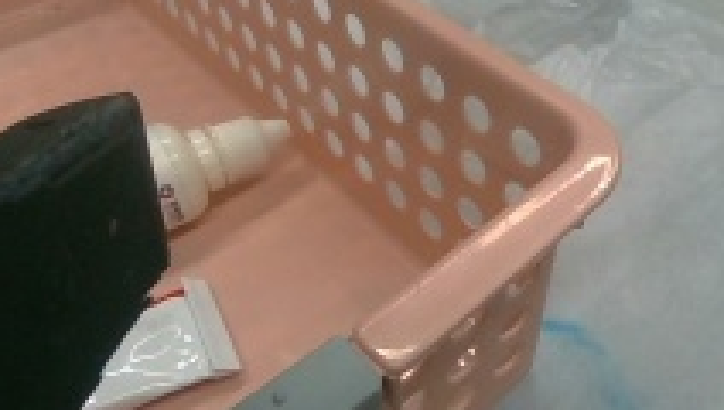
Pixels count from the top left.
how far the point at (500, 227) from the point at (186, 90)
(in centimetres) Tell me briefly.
Just about 19.3cm.
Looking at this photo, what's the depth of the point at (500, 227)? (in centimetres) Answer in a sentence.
I'd say 12.2cm.
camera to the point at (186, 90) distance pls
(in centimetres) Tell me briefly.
About 28.9cm.
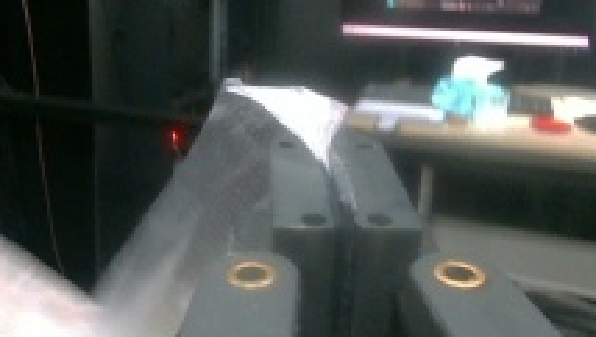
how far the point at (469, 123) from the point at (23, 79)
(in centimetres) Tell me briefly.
Just about 101.4cm.
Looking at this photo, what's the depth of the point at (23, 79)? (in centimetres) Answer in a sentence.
I'd say 140.1cm.
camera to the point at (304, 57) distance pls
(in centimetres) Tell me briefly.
About 198.2cm.
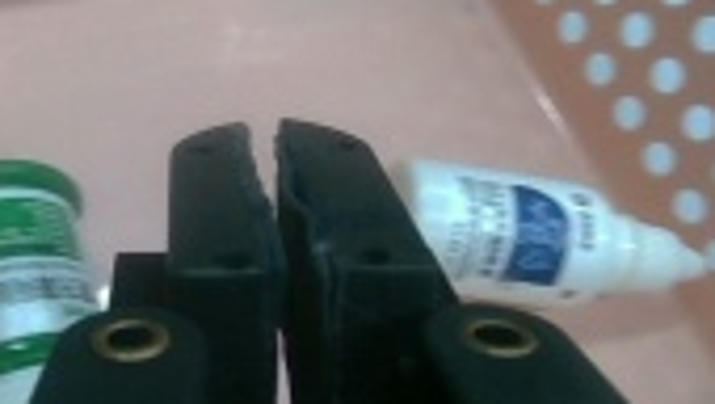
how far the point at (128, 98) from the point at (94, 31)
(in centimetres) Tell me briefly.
Just about 2.3cm.
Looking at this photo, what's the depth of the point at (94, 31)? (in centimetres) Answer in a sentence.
I'd say 23.6cm.
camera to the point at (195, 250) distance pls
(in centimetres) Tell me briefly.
About 8.6cm.
